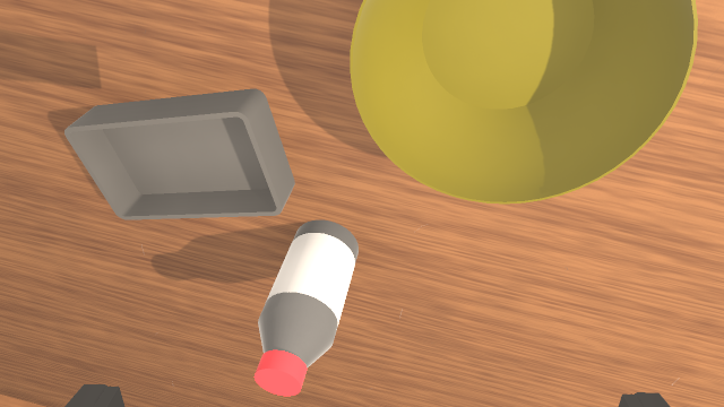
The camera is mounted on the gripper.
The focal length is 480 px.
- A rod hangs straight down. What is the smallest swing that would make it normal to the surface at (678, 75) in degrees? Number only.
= 78
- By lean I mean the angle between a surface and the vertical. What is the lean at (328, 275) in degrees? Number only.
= 0
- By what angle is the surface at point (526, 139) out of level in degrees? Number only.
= 57
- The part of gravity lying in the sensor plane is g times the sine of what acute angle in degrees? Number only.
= 41
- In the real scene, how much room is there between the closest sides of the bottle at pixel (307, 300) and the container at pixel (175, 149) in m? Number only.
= 0.033
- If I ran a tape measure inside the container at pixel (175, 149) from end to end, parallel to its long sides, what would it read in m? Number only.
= 0.131
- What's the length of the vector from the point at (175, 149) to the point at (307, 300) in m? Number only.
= 0.148
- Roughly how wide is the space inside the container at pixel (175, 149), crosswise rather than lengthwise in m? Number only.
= 0.074
